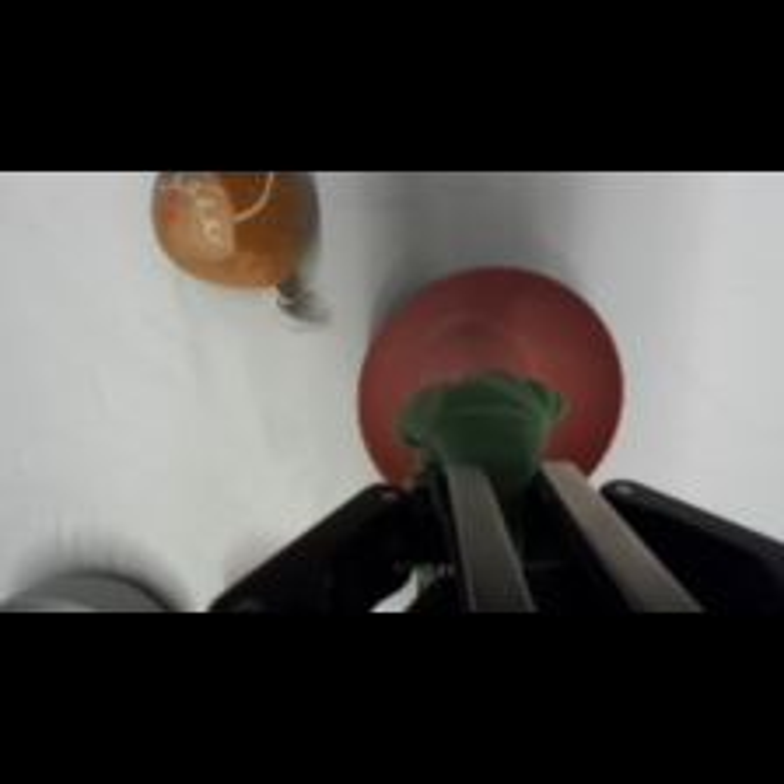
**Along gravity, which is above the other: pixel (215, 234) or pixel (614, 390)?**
pixel (215, 234)

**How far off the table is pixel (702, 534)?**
24.3 cm

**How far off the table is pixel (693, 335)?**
0.0 cm

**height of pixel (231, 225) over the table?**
8.5 cm

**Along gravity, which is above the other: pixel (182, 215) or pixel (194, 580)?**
pixel (182, 215)

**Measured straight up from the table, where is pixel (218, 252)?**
7.9 cm

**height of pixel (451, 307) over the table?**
1.9 cm

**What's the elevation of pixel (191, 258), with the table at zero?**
7.3 cm

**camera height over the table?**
32.6 cm

